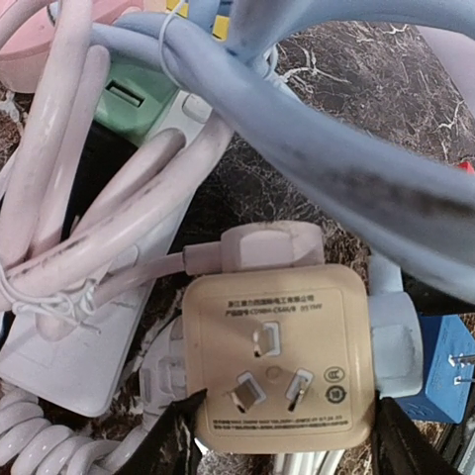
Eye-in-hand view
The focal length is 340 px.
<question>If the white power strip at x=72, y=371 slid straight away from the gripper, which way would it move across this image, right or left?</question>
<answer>left</answer>
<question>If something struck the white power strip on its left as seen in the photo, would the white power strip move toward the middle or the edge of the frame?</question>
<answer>the middle</answer>
